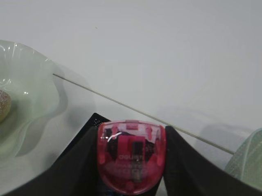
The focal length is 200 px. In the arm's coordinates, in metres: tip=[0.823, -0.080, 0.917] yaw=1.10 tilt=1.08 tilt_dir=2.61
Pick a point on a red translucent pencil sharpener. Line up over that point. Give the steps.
Red translucent pencil sharpener: at (132, 162)
Going straight down, the gripper lands at: (129, 132)
Offset right in the image ≈ 0.000 m
Offset up in the image ≈ -0.020 m
Image right, in the arm's axes = (cos(yaw), sin(yaw)) = (cos(1.10), sin(1.10)) = (0.454, 0.891)
Image up, in the arm's axes = (-sin(yaw), cos(yaw)) = (-0.891, 0.454)
Move = offset right × image right + offset up × image up = 0.000 × (0.454, 0.891) + (-0.020) × (-0.891, 0.454) = (0.018, -0.009) m
Goal = tip + move = (0.823, -0.080) + (0.018, -0.009) = (0.841, -0.089) m
Length of the move = √(0.018² + (-0.009)²) = 0.02012 m
Already lined up (within 0.02 m)? 0.02012 ≥ 0.02, so no
